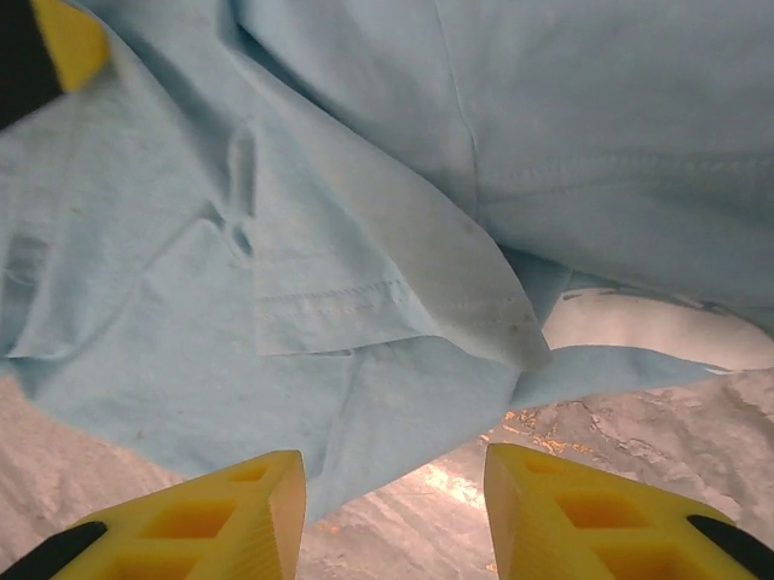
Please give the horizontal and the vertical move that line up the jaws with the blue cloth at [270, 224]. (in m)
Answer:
You'd go 0.047 metres to the left and 0.016 metres up.
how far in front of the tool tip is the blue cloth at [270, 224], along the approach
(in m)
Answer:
Something like 0.110 metres.
